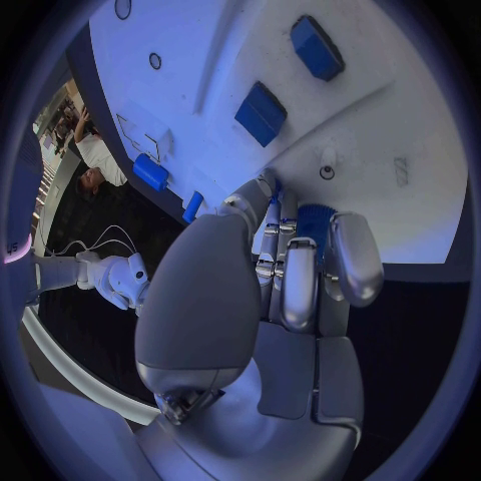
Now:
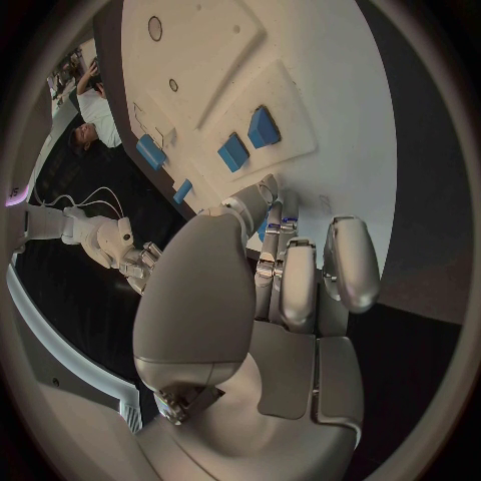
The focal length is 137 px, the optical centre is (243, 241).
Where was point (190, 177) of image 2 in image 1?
[200, 188]
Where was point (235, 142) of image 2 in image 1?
[262, 97]
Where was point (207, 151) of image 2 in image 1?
[217, 138]
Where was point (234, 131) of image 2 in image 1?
[257, 80]
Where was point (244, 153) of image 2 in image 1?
[278, 113]
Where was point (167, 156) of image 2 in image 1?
[169, 172]
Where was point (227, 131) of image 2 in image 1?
[245, 86]
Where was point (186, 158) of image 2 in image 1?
[191, 164]
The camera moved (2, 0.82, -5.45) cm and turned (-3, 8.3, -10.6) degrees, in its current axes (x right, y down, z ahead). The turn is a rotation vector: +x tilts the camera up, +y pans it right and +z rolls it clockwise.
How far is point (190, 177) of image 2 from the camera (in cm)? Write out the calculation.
In image 1: (200, 188)
Lens distortion: too large to triangulate
Depth by eye ~ 22.2 cm
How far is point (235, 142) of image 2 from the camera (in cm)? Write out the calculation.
In image 1: (262, 97)
Lens distortion: too large to triangulate
Depth by eye ~ 10.7 cm
